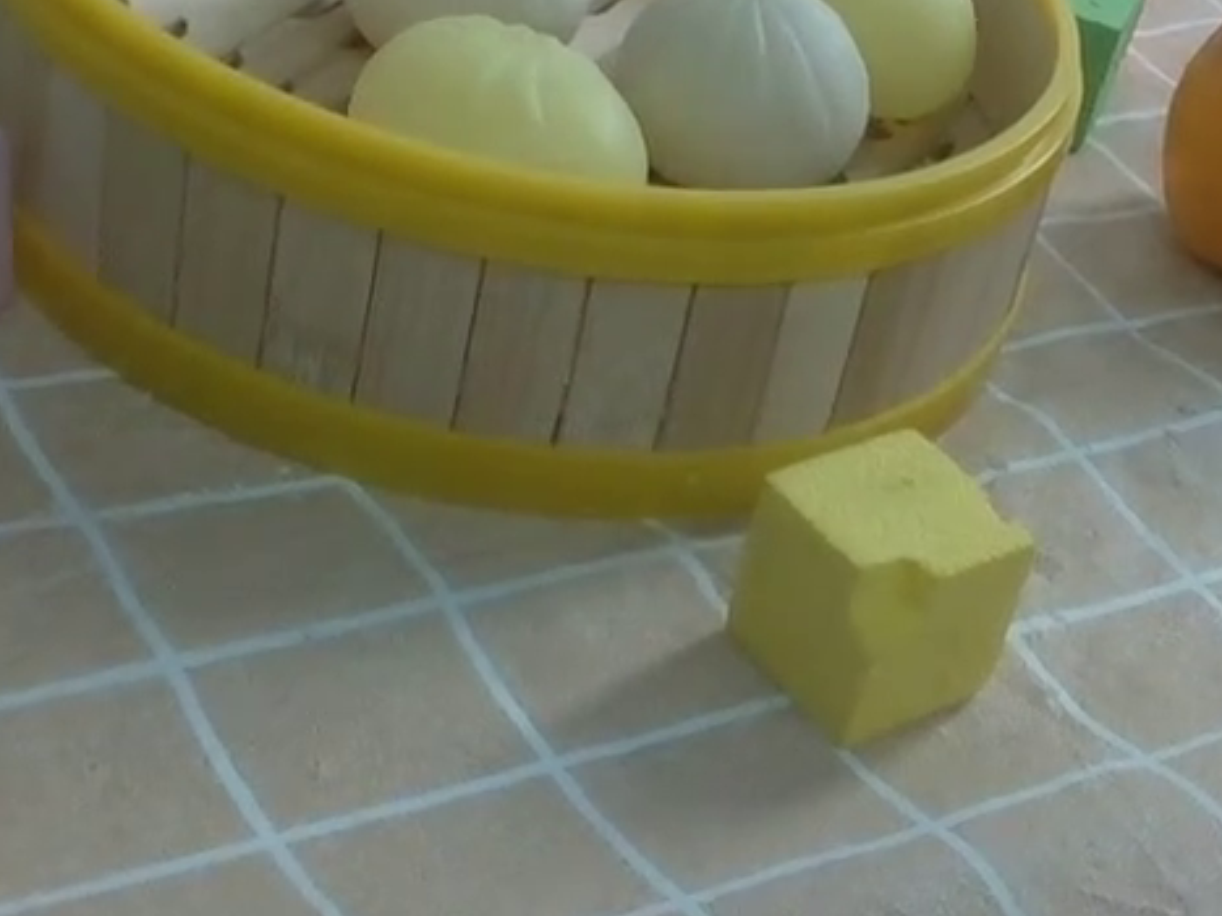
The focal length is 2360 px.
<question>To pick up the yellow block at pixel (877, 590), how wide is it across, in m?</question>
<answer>About 0.054 m</answer>
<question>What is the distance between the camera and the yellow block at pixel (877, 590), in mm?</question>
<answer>About 387 mm</answer>
